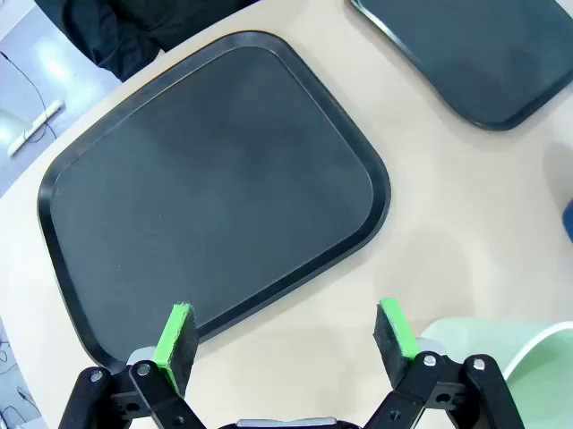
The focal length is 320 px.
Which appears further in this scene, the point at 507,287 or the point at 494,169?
the point at 494,169

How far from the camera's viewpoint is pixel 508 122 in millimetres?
275

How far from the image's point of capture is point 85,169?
32.0cm

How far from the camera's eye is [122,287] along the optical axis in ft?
0.95

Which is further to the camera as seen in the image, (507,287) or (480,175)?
(480,175)

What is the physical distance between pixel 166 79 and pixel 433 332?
36.9 centimetres

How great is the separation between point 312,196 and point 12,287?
0.40m

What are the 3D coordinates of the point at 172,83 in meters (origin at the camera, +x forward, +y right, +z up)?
(0.325, -0.127, 0.153)

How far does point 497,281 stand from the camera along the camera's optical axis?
0.26m

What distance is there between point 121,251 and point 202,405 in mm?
171

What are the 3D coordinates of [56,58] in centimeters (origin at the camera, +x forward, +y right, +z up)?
(154.5, -150.1, 106.0)

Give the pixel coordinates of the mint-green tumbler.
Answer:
(528, 376)

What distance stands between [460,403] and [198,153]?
0.29m

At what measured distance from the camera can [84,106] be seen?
1424 mm

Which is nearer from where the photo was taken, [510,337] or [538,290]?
[510,337]

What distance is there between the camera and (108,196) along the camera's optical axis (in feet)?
1.02

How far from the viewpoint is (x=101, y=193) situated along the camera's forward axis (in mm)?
312

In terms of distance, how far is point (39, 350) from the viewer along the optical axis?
0.29 metres
